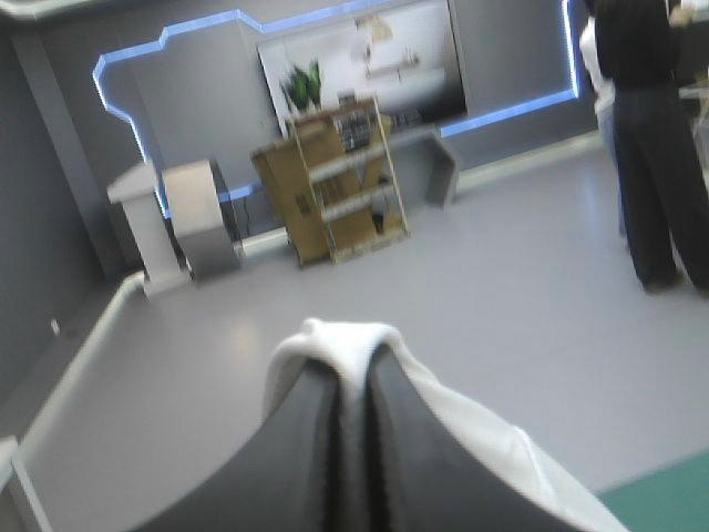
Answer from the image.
1. What is the distance between the camera and the spot at pixel (23, 243)?
13.8 feet
2. Along the viewing direction, how far away is the spot at pixel (89, 452)?
9.4 feet
3. Which one is closer up, the spot at pixel (243, 420) or the spot at pixel (269, 105)?
the spot at pixel (243, 420)
4. Is the spot at pixel (49, 413) further back in the scene than the spot at pixel (533, 53)?
no
5. What distance is the spot at pixel (334, 152) from the camera at?
15.0 feet
